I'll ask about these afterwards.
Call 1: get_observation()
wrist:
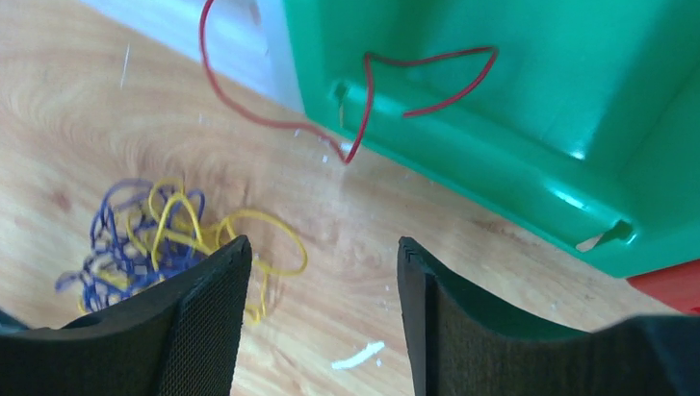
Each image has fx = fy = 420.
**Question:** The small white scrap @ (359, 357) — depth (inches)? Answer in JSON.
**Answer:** {"result_in": 8.3}

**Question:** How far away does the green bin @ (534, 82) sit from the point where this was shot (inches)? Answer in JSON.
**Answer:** {"result_in": 6.1}

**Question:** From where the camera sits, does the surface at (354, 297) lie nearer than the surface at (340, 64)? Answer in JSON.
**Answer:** {"result": false}

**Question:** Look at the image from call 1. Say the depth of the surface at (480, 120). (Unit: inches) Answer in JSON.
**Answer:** {"result_in": 5.2}

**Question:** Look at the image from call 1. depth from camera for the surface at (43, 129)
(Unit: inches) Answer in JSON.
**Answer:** {"result_in": 9.8}

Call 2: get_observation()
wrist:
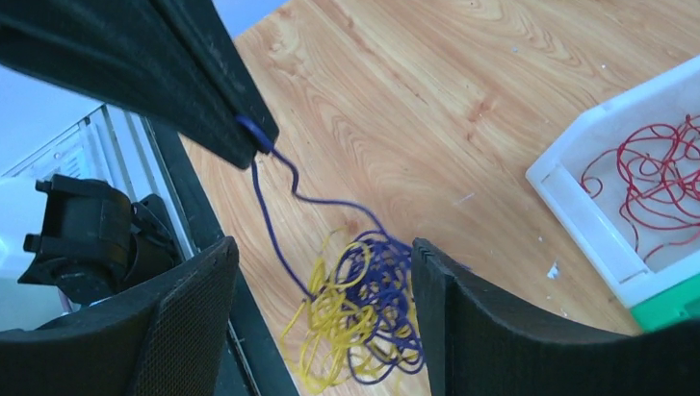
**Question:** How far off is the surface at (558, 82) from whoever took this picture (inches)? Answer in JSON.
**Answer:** {"result_in": 15.6}

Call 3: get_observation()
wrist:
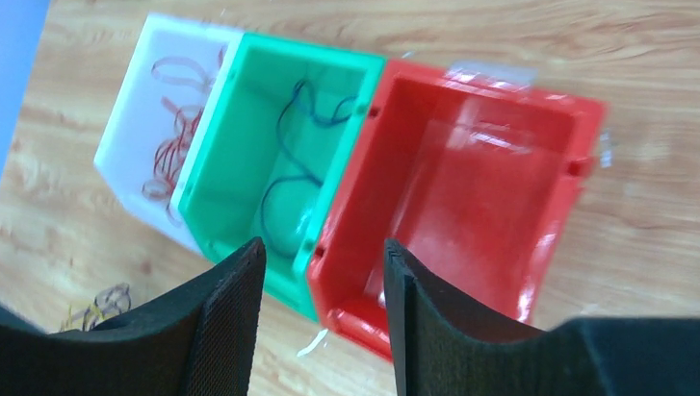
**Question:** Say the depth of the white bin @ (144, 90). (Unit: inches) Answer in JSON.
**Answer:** {"result_in": 14.4}

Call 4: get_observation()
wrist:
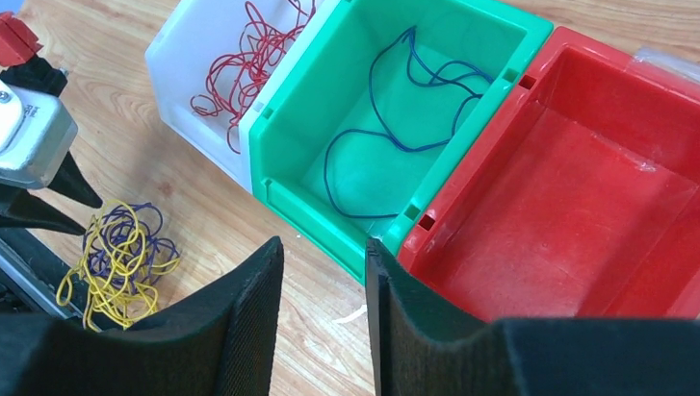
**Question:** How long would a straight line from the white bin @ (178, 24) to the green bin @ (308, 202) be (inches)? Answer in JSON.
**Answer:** {"result_in": 6.6}

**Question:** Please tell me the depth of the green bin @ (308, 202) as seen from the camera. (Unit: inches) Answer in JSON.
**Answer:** {"result_in": 11.1}

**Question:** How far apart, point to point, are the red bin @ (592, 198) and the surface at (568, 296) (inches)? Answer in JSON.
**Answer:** {"result_in": 2.5}

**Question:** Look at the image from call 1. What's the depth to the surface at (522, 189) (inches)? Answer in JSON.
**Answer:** {"result_in": 5.1}

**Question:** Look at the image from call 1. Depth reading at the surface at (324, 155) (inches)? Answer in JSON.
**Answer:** {"result_in": 7.5}

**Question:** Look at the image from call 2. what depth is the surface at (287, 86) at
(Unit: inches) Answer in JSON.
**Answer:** {"result_in": 19.6}

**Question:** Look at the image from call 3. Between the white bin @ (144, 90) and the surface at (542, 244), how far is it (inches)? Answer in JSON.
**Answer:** {"result_in": 13.6}

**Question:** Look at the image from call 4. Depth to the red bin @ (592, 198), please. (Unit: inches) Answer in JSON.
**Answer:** {"result_in": 10.4}

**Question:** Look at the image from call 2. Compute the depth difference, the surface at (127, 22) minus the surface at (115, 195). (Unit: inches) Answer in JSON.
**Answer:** {"result_in": -10.1}

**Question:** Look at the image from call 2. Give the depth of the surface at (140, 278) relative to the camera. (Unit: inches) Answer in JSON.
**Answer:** {"result_in": 14.5}

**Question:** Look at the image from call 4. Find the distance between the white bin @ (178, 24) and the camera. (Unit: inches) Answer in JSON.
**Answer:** {"result_in": 12.0}

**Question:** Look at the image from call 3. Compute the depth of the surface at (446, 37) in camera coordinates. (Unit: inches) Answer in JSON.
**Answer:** {"result_in": 12.5}

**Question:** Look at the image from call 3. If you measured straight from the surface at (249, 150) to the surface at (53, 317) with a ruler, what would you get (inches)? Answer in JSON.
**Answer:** {"result_in": 13.9}

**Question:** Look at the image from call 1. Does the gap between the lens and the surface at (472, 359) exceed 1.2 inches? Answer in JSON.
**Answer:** {"result": true}

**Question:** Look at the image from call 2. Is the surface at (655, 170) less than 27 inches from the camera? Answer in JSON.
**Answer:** {"result": true}

